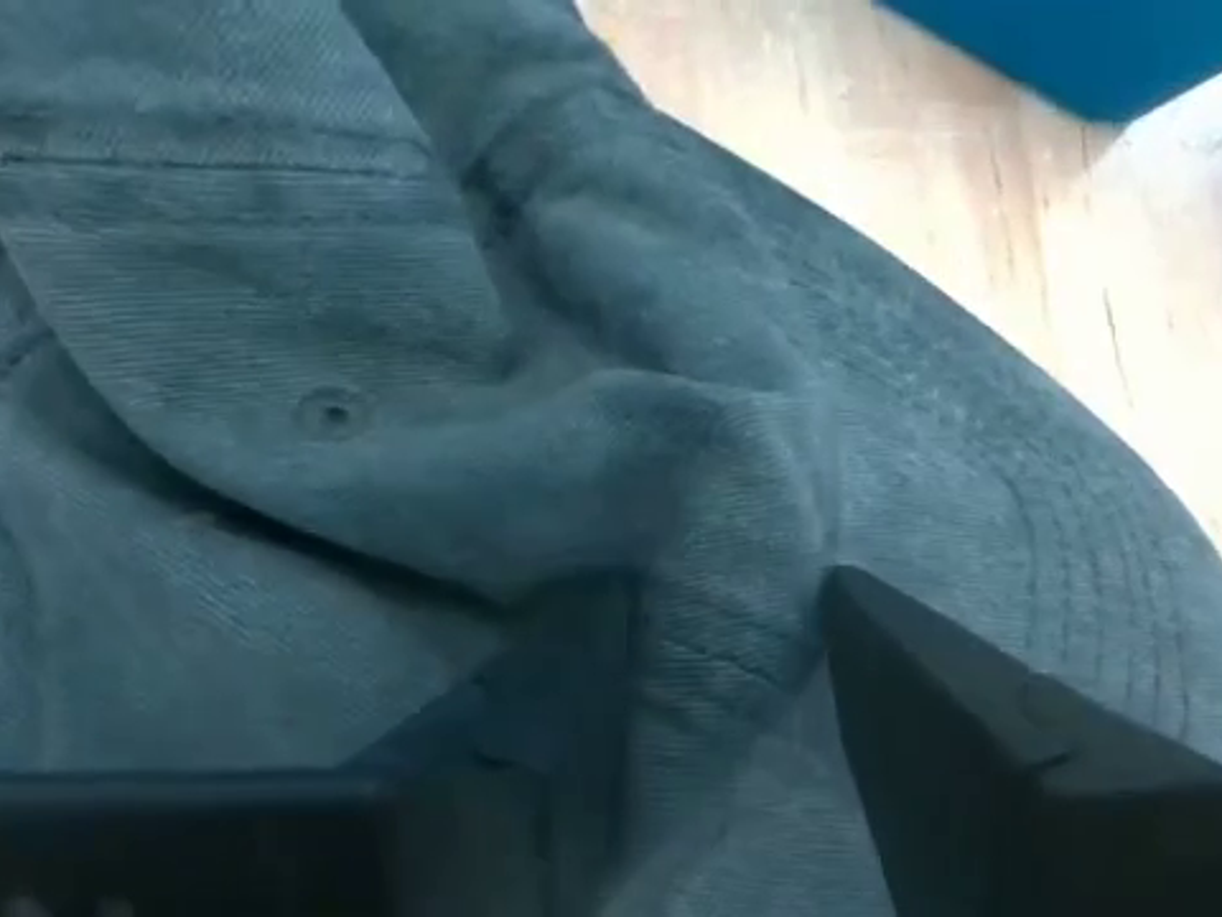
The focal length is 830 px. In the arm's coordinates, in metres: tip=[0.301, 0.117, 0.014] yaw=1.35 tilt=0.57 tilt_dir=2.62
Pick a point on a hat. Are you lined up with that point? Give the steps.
Hat: at (367, 345)
Spot straight below the gripper: (738, 602)
Error right in the picture ≈ -0.050 m
Error up in the picture ≈ 0.034 m
Picture right, in the arm's axes = (cos(yaw), sin(yaw)) = (cos(1.35), sin(1.35)) = (0.219, 0.976)
Picture up, in the arm's axes = (-sin(yaw), cos(yaw)) = (-0.976, 0.219)
Move = error right × picture right + error up × picture up = -0.050 × (0.219, 0.976) + 0.034 × (-0.976, 0.219) = (-0.044, -0.041) m
Goal = tip + move = (0.301, 0.117) + (-0.044, -0.041) = (0.257, 0.076) m
Distance to move = √((-0.044)² + (-0.041)²) = 0.060 m
Lined up (within 0.02 m)? 0.060 ≥ 0.02, so no
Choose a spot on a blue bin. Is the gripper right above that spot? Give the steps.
Blue bin: at (1108, 54)
Spot straight below the gripper: (738, 602)
Error right in the picture ≈ 0.079 m
Error up in the picture ≈ 0.103 m
Picture right, in the arm's axes = (cos(yaw), sin(yaw)) = (cos(1.35), sin(1.35)) = (0.219, 0.976)
Picture up, in the arm's axes = (-sin(yaw), cos(yaw)) = (-0.976, 0.219)
Move = error right × picture right + error up × picture up = 0.079 × (0.219, 0.976) + 0.103 × (-0.976, 0.219) = (-0.083, 0.100) m
Goal = tip + move = (0.301, 0.117) + (-0.083, 0.100) = (0.218, 0.217) m
Distance to move = √((-0.083)² + 0.100²) = 0.130 m
Lined up (within 0.02 m)? 0.130 ≥ 0.02, so no
